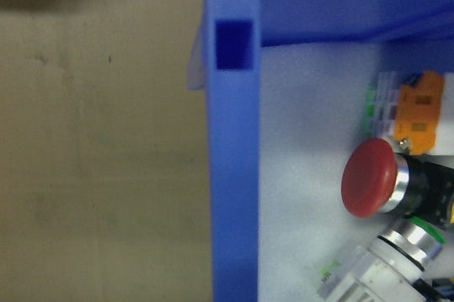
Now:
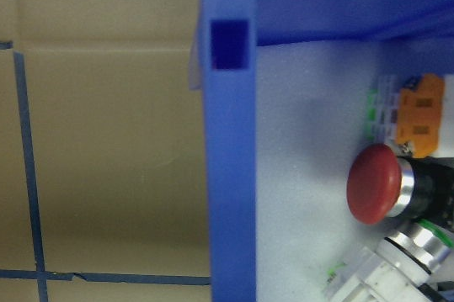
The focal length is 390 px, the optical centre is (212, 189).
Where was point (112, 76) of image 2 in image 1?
out of view
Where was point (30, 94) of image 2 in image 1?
out of view
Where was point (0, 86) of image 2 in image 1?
out of view
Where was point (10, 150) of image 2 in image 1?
out of view
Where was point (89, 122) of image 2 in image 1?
out of view
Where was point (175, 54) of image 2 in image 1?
[0, 194]
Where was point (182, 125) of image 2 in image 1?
[15, 258]
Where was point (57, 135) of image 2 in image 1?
out of view
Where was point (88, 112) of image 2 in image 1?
out of view
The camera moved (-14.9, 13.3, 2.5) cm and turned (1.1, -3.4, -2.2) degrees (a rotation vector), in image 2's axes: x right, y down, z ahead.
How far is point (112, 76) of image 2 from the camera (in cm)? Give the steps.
Match in image 1: out of view, so can't triangulate
Depth by eye ≈ 37.4 cm
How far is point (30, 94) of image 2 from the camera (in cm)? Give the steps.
Match in image 1: out of view, so can't triangulate
Depth by eye ≈ 38.3 cm
